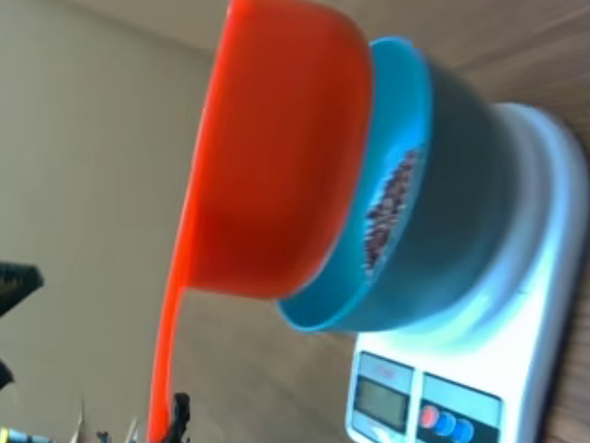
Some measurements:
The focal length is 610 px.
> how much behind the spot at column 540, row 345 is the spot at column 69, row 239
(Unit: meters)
0.729
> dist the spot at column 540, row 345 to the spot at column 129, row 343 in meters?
0.917
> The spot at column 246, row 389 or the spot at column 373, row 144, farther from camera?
spot at column 246, row 389
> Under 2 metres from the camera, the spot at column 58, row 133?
Yes
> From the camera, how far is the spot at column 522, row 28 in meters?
0.432
